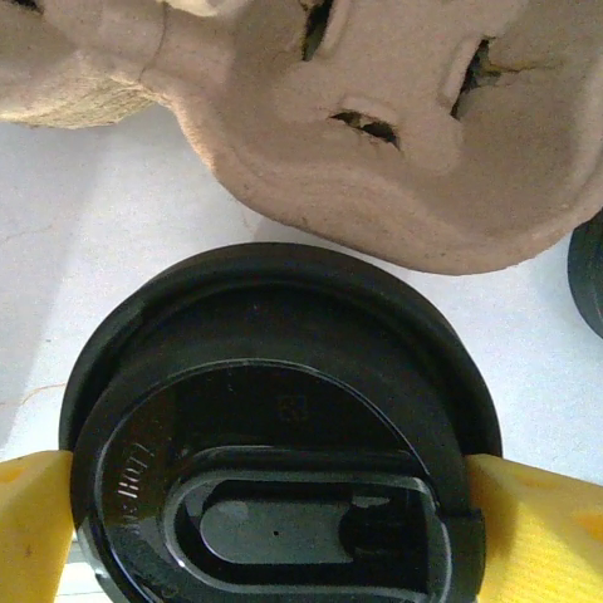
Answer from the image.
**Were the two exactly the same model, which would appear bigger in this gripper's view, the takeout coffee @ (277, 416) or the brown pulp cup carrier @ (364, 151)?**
The takeout coffee.

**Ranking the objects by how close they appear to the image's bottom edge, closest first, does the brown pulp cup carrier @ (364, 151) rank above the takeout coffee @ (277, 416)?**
No.

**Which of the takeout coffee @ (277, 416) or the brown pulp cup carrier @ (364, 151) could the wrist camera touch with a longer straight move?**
The brown pulp cup carrier.

